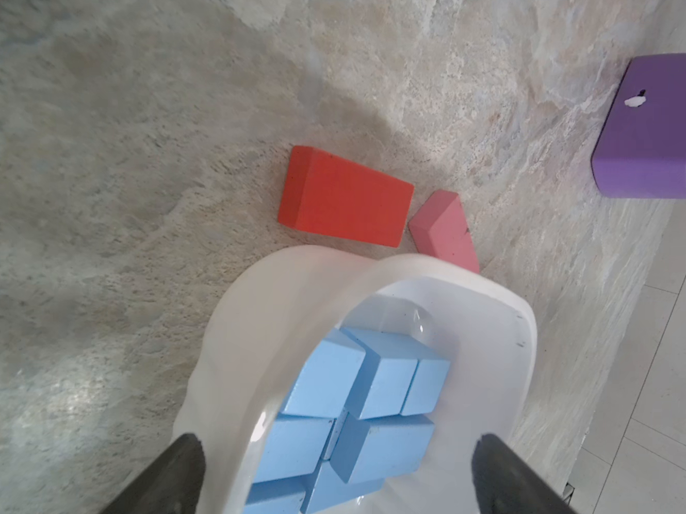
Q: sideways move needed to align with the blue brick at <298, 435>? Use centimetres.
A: Left by 1.7 centimetres
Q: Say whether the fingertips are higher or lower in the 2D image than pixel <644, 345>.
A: Lower
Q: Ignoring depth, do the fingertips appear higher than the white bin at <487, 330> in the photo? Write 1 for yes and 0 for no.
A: 0
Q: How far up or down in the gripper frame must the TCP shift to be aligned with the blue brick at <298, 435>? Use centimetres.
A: Down by 3.4 centimetres
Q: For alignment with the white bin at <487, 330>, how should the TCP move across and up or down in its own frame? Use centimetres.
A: Right by 7.5 centimetres, down by 2.6 centimetres
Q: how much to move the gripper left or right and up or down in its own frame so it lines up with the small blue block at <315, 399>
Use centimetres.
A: Left by 1.0 centimetres, down by 2.0 centimetres
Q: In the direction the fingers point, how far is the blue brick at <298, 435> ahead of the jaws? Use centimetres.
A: 2.8 centimetres
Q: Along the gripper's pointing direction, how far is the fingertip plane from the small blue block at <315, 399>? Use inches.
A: 1.3 inches
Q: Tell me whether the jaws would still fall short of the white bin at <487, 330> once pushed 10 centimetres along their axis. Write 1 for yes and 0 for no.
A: 0
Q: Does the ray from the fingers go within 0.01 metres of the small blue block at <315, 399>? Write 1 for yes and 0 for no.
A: 0
